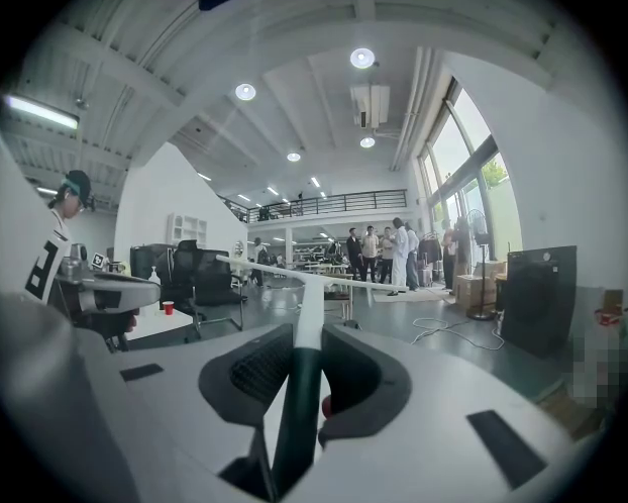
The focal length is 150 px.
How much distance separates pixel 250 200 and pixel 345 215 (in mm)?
5260

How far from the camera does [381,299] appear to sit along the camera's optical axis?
2.781 metres

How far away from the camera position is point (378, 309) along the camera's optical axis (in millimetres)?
2271

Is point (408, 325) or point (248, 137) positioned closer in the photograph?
point (408, 325)

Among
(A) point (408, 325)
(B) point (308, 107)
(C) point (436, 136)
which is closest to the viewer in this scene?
(A) point (408, 325)

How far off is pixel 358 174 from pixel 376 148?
4.378 feet

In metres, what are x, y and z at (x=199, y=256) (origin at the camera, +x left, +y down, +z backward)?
(1.445, 0.061, -1.656)

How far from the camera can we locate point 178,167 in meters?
2.755

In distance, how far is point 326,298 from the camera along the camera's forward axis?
5.264 feet

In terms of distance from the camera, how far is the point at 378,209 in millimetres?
5442

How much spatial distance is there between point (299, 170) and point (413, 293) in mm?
6607

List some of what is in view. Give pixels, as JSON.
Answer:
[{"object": "blade", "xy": [304, 278]}, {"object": "handle", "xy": [295, 377]}]

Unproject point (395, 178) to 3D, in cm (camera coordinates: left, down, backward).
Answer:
(-330.5, -296.1, -542.6)

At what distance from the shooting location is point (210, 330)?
1487 mm

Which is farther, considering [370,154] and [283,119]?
[370,154]

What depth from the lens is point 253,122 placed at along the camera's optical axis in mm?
4432

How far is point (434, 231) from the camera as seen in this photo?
3884 millimetres

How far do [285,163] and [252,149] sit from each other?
63.11 inches
